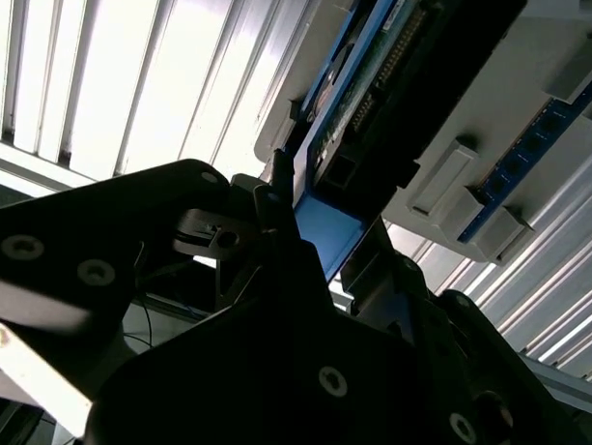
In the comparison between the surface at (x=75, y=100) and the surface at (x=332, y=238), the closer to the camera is the surface at (x=332, y=238).
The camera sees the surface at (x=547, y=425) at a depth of 3.1 inches.
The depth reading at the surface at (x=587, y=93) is 8.5 inches.
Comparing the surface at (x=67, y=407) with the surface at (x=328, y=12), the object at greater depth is the surface at (x=328, y=12).
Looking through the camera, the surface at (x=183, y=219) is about 3.9 inches away.
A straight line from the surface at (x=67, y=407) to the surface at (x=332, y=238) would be 3.2 inches long.
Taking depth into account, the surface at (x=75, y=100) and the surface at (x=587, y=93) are 12.4 inches apart.
